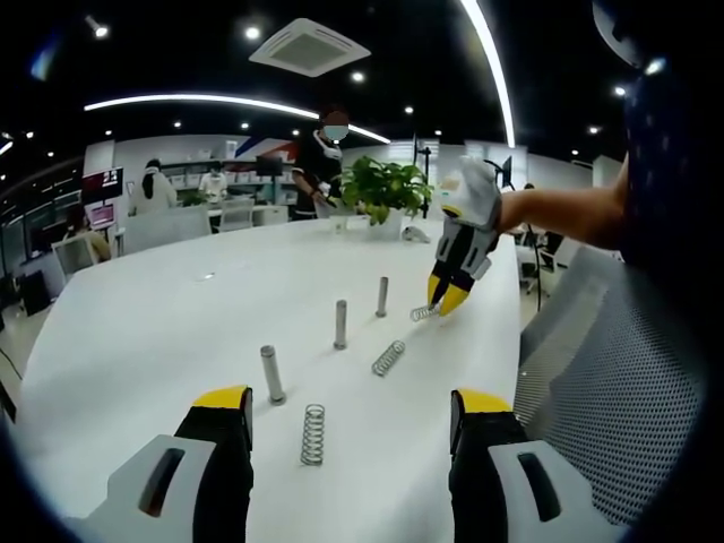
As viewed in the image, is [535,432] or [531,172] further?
[531,172]

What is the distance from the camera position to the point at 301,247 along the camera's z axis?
2.481 ft

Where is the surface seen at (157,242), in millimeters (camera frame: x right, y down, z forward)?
(-965, -178, 839)

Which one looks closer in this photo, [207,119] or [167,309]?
[167,309]

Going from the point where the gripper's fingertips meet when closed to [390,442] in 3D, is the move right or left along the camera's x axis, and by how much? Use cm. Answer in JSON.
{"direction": "right", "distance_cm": 2.2}

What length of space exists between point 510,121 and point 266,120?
4689 mm

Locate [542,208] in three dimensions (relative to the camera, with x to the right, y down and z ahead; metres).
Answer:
(0.264, -0.102, 0.257)

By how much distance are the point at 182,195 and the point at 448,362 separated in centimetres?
472.3

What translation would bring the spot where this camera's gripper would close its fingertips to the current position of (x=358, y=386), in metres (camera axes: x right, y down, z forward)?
(-0.004, 0.045, 0.101)

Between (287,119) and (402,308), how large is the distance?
5177 millimetres

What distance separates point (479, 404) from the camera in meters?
0.085

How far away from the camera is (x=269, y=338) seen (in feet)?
0.917

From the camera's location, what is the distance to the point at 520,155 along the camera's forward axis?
3.491 m

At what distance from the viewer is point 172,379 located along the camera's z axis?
0.593 ft

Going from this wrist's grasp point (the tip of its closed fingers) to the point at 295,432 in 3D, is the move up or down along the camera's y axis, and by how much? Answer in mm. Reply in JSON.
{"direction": "down", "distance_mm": 64}

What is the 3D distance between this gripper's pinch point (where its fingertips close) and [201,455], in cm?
8.6

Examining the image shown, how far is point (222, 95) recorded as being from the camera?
203.1 centimetres

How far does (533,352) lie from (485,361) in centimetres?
9.1

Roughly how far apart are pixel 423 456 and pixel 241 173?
4.758m

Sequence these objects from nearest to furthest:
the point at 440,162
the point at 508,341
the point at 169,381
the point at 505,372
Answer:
the point at 169,381 → the point at 505,372 → the point at 508,341 → the point at 440,162

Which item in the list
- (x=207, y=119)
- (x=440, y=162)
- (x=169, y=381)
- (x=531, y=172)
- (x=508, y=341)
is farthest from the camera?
(x=440, y=162)

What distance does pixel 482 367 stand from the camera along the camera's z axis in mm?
241

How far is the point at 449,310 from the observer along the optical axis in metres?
0.301

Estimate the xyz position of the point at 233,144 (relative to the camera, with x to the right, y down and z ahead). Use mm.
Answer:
(-2427, -2632, 3639)

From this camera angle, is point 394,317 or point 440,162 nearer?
point 394,317

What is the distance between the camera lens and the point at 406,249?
0.797 metres

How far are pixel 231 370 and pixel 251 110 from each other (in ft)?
16.837
